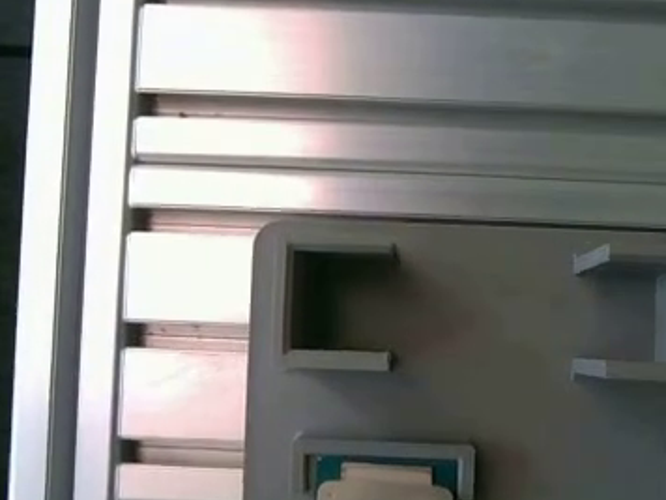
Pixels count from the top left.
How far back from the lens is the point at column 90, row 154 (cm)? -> The depth is 27.2cm.
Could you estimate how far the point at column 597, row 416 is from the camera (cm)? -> 23.6cm or so.
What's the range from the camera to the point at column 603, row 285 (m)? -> Maybe 0.241m.
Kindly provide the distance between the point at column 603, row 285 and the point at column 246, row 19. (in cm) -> Roughly 15.3cm in a straight line.
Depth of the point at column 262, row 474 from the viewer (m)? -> The point at column 262, row 474 sits about 0.243m away.
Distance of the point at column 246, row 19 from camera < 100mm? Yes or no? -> No
